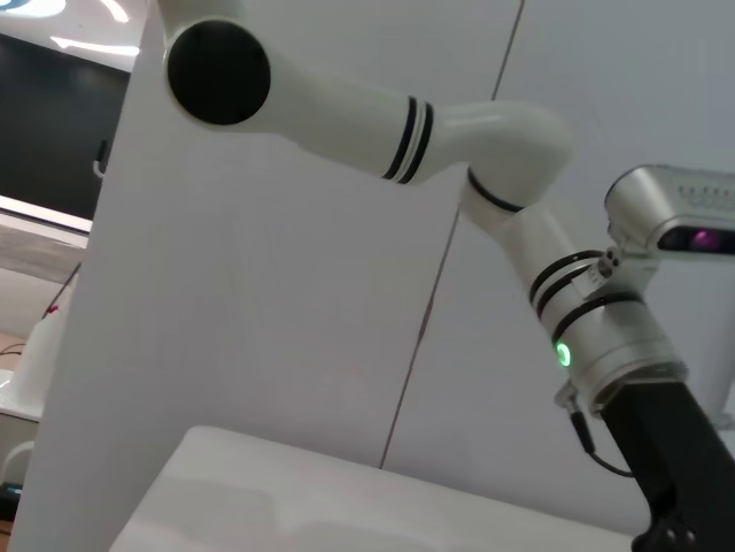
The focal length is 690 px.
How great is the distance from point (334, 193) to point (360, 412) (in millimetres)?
248

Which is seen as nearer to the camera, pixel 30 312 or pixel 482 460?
pixel 482 460

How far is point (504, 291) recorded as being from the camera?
78.5 centimetres

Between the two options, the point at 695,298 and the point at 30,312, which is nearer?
the point at 695,298

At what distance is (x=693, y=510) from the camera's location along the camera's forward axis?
382mm

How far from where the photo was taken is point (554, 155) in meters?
0.508

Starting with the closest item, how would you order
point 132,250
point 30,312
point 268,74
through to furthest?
point 268,74 < point 132,250 < point 30,312

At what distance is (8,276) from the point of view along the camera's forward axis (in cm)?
360.6

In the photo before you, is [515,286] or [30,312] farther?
[30,312]

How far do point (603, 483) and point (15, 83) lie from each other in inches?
188.21

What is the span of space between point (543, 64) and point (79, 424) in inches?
25.10

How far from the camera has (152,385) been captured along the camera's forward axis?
76.7 cm

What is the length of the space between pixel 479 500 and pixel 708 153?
0.464 meters

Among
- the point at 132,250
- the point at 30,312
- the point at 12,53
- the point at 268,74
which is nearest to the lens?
the point at 268,74

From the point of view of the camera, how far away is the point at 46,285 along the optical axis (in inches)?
144.70

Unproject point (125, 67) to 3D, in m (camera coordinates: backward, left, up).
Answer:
(-4.677, 1.662, 1.406)

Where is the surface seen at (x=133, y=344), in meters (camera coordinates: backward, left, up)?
(-0.760, 0.262, -0.072)

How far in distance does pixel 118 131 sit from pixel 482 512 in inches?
22.00

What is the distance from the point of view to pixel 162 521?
0.518 m

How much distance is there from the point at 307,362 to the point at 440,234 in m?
0.207

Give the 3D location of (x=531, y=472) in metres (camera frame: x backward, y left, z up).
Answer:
(-0.816, -0.182, -0.226)

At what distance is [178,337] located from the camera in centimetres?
76.3

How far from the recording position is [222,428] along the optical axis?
2.548 ft
